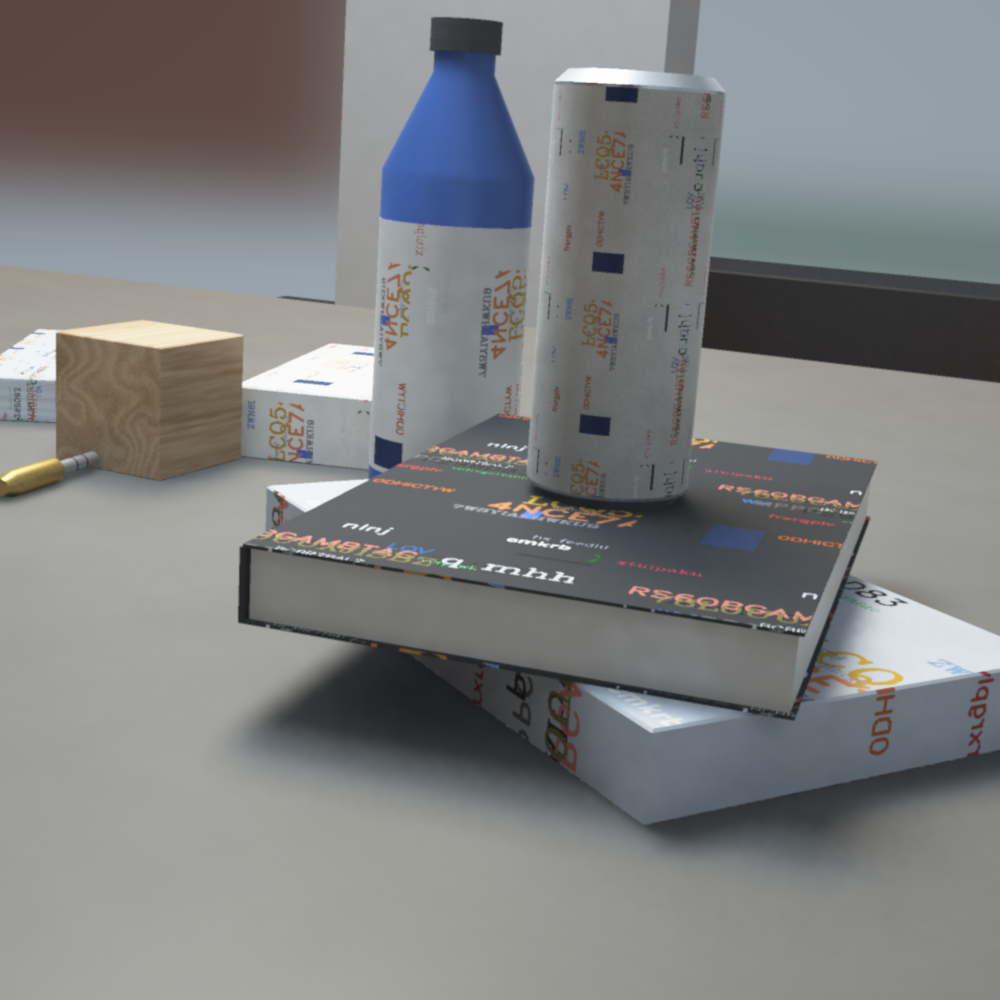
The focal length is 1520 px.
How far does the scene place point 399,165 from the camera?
627 mm

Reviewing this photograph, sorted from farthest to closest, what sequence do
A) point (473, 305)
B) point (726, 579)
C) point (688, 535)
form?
point (473, 305), point (688, 535), point (726, 579)

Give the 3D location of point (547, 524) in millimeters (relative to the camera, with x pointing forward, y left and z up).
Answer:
(458, -14, -7)

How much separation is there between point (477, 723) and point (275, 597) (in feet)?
0.222

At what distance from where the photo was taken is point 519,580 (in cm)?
40.1

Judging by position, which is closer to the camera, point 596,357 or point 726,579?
point 726,579

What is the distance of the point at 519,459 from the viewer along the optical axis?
0.544m

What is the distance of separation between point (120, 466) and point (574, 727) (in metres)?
0.355

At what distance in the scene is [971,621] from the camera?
555mm

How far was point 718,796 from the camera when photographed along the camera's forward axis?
0.384 meters

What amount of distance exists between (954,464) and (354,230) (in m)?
1.278

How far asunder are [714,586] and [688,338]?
0.322 feet

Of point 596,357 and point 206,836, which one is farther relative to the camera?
point 596,357

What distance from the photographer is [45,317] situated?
114.5cm

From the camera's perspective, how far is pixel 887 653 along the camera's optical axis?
434mm

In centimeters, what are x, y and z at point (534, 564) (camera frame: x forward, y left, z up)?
(41.6, -0.9, -1.8)

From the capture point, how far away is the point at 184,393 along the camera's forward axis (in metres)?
0.684
